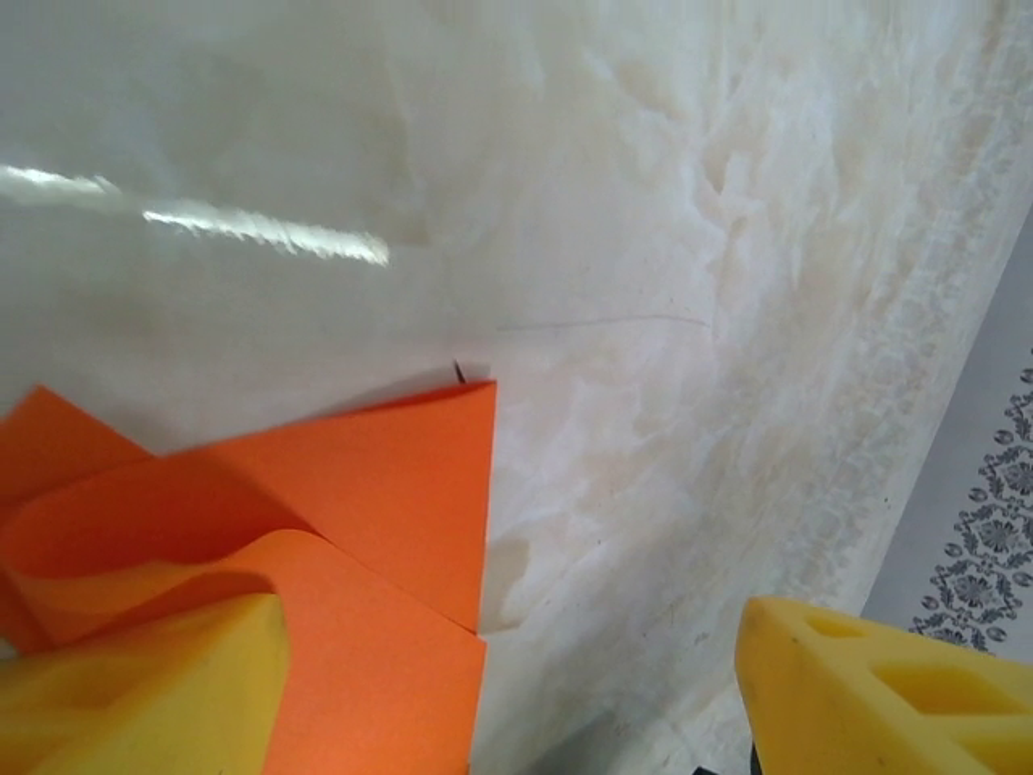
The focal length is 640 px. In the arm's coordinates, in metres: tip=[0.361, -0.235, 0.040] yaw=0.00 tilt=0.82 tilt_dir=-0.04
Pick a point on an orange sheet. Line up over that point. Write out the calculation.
Orange sheet: pixel (352, 515)
Where the gripper would land: (411, 551)
Gap right in the image: about -0.010 m
Gap up in the image: about 0.013 m
Image right, in the arm's axes = (cos(yaw), sin(yaw)) = (cos(0.00), sin(0.00)) = (1.000, 0.000)
Image up, in the arm's axes = (-sin(yaw), cos(yaw)) = (0.000, 1.000)
Move = gap right * image right + gap up * image up = -0.010 * (1.000, 0.000) + 0.013 * (0.000, 1.000) = (-0.010, 0.013) m
Target = tip + move = (0.361, -0.235) + (-0.010, 0.013) = (0.351, -0.222) m
Distance to move = sqrt((-0.010)^2 + 0.013^2) = 0.016 m
Lined up before moving (within 0.02 m)? 0.016 < 0.02, so yes
